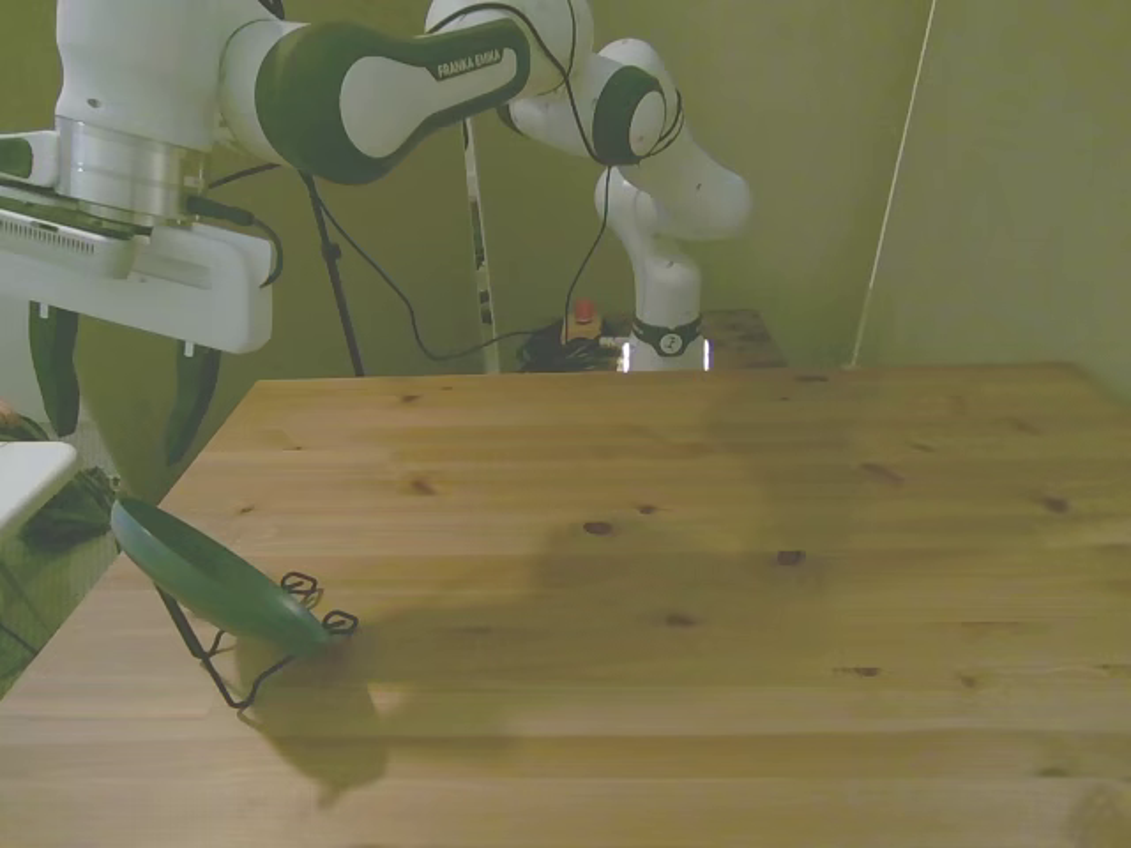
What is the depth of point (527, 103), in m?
0.778
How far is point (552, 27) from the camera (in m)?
0.646
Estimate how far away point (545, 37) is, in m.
0.643
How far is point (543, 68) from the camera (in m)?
0.661
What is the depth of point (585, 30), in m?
0.694
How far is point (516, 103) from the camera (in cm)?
78.9
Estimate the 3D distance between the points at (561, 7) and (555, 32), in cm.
2.6
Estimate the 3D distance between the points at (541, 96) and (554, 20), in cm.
11.0
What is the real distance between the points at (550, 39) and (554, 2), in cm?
3.4
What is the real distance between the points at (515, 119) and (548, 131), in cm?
5.2
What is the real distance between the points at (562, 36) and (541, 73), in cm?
4.0
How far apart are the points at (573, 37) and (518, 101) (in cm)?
12.6
